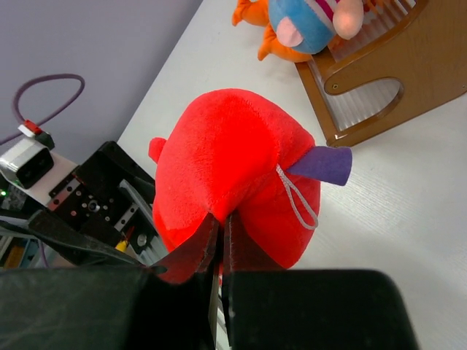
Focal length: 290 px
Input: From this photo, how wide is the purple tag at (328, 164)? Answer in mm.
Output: 25 millimetres
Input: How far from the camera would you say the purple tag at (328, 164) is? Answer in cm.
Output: 14.7 centimetres
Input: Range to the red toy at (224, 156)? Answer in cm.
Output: 14.2 centimetres
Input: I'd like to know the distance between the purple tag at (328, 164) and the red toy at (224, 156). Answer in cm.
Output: 5.3 centimetres
